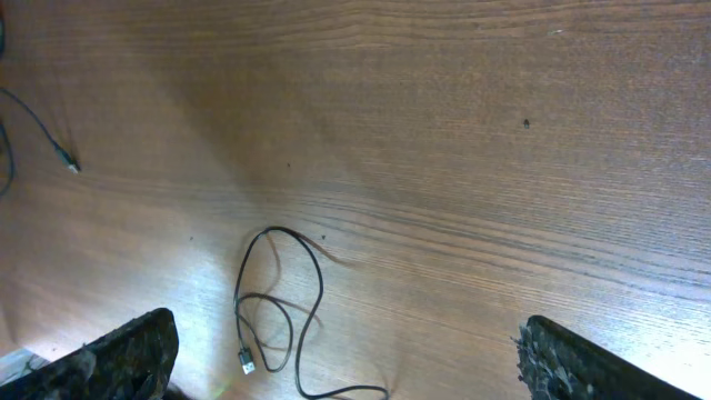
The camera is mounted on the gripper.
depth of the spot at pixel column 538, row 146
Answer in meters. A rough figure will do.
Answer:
Looks like 0.26m.
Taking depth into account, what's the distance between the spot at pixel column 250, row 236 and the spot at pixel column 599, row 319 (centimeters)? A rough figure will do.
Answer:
Just about 33cm.
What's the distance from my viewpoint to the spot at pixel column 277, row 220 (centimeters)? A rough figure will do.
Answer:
The camera is 37cm from the spot at pixel column 277, row 220.
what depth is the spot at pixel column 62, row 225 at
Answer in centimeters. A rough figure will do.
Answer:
Depth: 56cm.
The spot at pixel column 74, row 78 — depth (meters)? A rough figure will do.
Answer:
Roughly 0.46m from the viewpoint.
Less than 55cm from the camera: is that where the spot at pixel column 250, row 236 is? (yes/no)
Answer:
Yes
